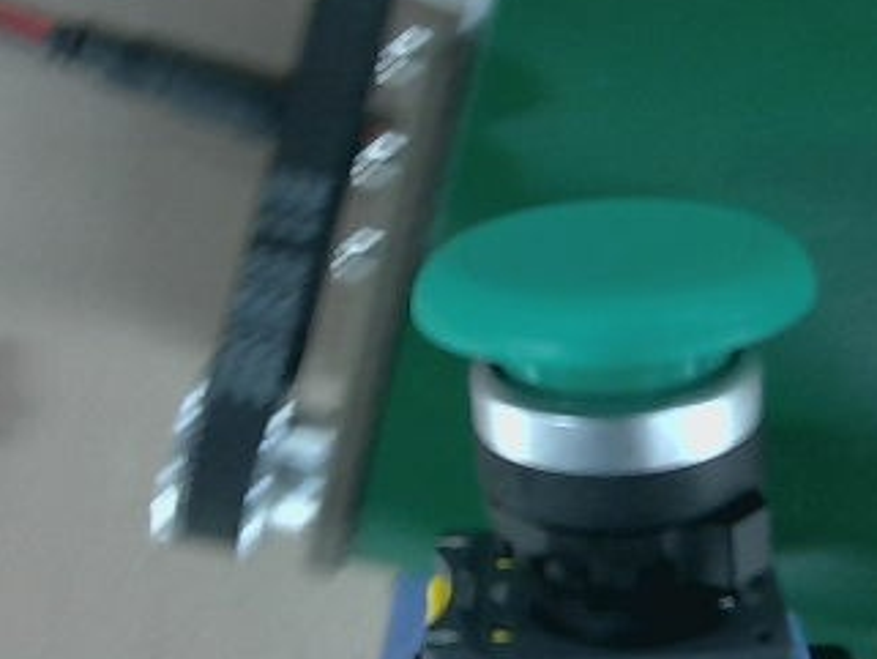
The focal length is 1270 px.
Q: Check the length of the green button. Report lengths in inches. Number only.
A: 1.8
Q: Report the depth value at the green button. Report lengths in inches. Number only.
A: 5.4
